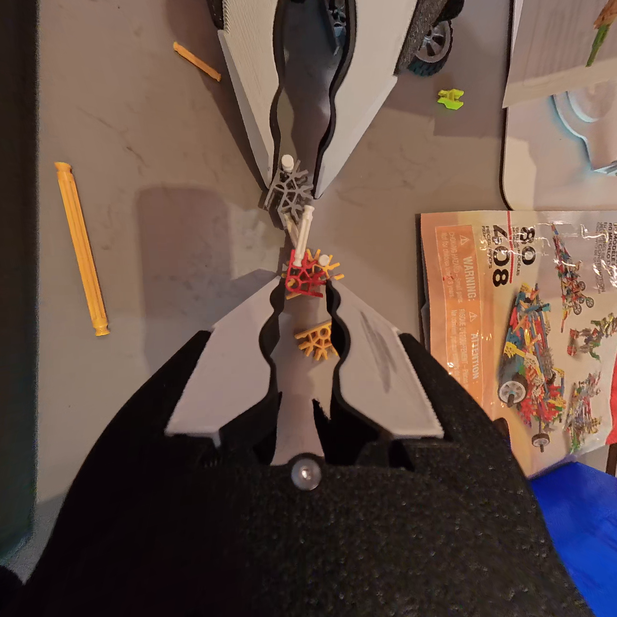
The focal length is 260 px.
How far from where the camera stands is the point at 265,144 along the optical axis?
12.6 centimetres

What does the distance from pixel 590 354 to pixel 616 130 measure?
0.693ft

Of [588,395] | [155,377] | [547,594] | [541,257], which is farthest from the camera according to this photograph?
[588,395]

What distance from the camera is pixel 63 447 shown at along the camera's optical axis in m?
0.14

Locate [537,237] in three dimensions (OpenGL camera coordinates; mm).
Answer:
(197, 61, -223)

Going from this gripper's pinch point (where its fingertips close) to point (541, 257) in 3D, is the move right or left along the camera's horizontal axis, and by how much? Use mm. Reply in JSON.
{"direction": "right", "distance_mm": 204}

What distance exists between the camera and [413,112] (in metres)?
0.19

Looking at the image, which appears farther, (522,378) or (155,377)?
(522,378)

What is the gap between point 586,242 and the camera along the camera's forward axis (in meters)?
0.24

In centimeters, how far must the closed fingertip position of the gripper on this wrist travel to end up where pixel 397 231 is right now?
8.5

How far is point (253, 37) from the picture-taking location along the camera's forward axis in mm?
99

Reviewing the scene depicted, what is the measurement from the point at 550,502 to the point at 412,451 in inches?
11.34

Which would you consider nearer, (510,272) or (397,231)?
(397,231)

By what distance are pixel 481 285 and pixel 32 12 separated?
297 mm

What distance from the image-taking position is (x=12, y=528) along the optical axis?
127mm

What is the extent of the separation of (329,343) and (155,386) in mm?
118

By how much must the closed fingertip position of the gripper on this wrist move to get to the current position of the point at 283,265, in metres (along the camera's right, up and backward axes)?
(-0.016, 0.012, -0.011)

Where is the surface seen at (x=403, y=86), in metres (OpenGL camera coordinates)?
(0.067, 0.156, -0.182)

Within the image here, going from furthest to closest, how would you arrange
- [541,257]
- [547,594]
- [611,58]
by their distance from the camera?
1. [541,257]
2. [611,58]
3. [547,594]

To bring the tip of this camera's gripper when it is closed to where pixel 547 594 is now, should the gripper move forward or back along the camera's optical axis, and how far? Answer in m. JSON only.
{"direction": "back", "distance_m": 0.114}

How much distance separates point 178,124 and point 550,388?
362 mm

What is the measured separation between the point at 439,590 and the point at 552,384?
11.59 inches

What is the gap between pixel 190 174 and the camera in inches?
5.80

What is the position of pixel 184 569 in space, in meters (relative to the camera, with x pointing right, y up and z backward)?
(-0.019, -0.040, -0.040)

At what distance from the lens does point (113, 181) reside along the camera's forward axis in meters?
0.14

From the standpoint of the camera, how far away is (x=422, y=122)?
188 millimetres

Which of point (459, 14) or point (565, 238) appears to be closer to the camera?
point (459, 14)
